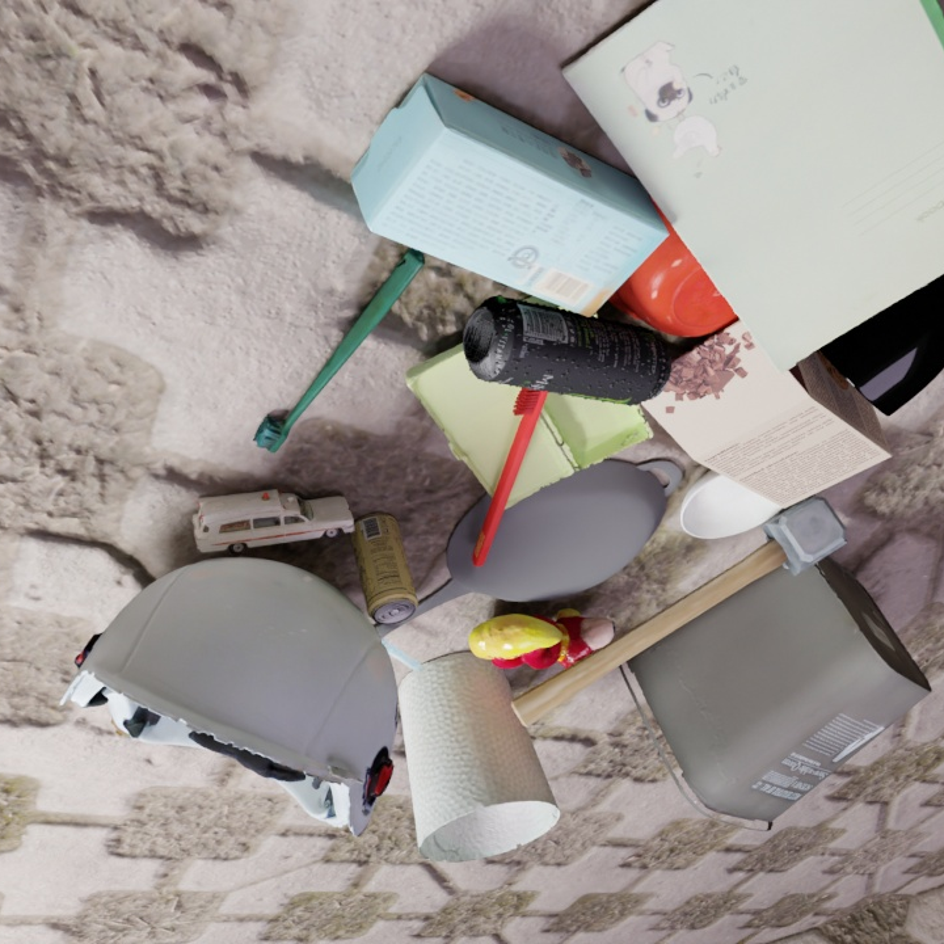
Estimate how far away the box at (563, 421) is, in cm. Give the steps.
Edges: (408, 371), (633, 446)
True size ≈ 16.8 cm
Apparent size = √((633 − 408)² + (446 − 371)²) = 237 px
Focal length ≈ 1200 px
Distance from the camera = focal length × true size ÷ apparent size = 1200 × 16.8 ÷ 237 = 85.1 cm
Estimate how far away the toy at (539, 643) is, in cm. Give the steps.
Edges: (468, 647), (587, 639)
True size ≈ 10.8 cm
Apparent size = √((587 − 468)² + (647 − 639)²) = 119 px
Distance from the camera = focal length × true size ÷ apparent size = 1200 × 10.8 ÷ 119 = 108.9 cm
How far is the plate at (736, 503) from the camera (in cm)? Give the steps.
Edges: (680, 506), (781, 506)
True size ≈ 8.5 cm
Apparent size = 781 − 680 = 101 px
Distance from the camera = focal length × true size ÷ apparent size = 1200 × 8.5 ÷ 101 = 101.0 cm
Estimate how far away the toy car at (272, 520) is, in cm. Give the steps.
Edges: (193, 528), (350, 510)
True size ≈ 11.5 cm
Apparent size = √((350 − 193)² + (528 − 510)²) = 158 px
Distance from the camera = focal length × true size ÷ apparent size = 1200 × 11.5 ÷ 158 = 87.3 cm
